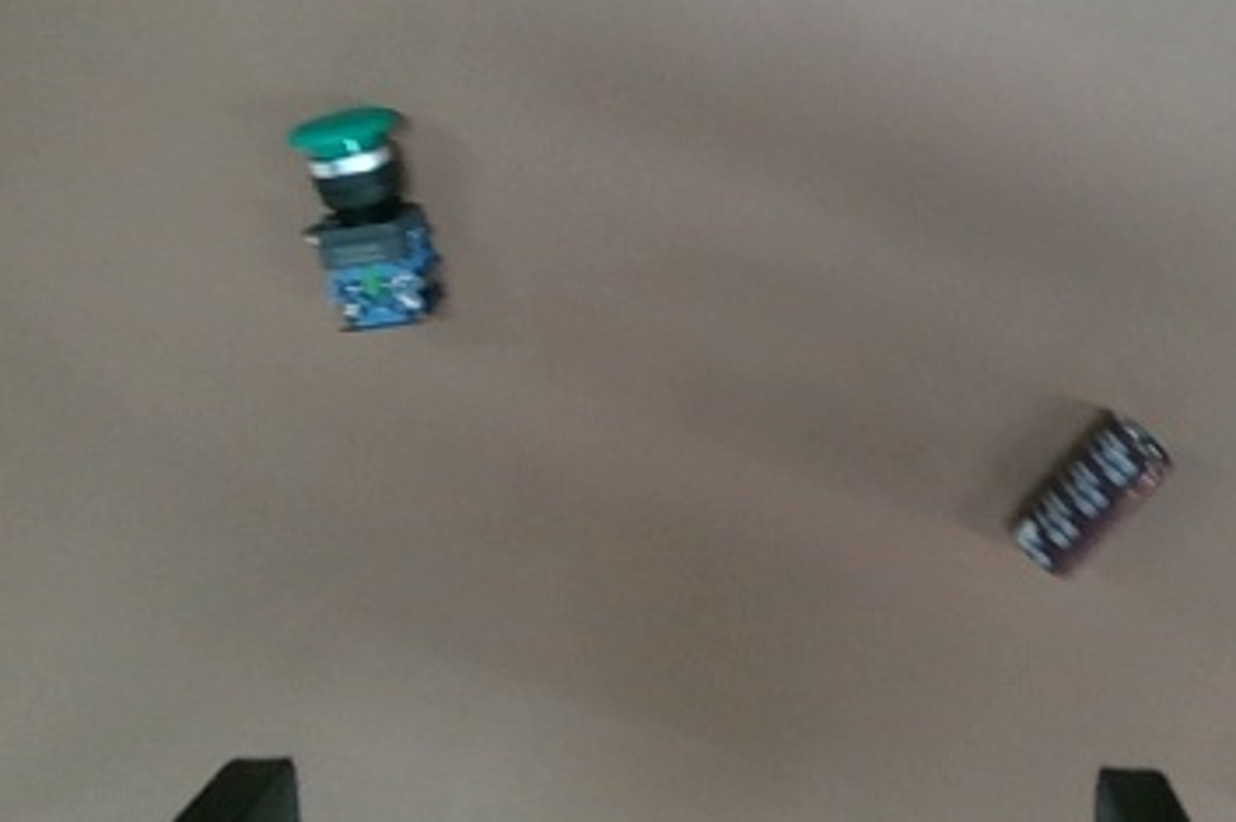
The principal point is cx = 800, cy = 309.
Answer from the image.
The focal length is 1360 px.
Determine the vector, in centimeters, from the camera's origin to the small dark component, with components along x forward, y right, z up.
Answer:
(51.0, 10.9, -7.0)
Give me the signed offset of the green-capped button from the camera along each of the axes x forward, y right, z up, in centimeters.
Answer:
(49.9, -16.1, 3.4)
